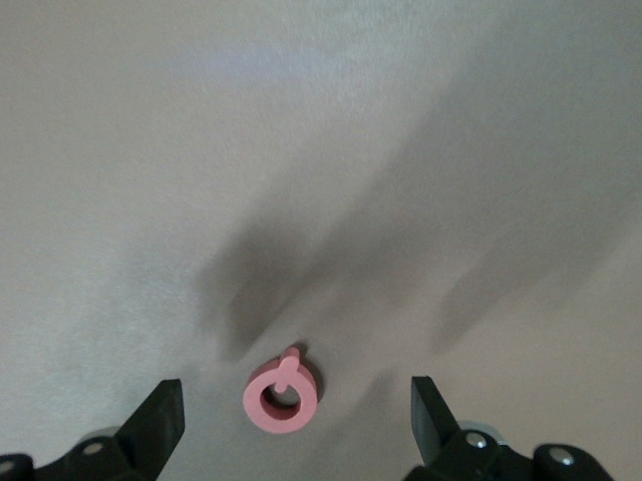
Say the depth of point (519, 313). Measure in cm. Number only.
17.4
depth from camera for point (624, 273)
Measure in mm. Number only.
171
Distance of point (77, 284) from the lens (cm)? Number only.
16.8
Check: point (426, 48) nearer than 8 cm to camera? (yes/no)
No.
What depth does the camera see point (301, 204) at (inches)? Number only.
6.4
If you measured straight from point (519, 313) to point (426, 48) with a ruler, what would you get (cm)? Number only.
12.0
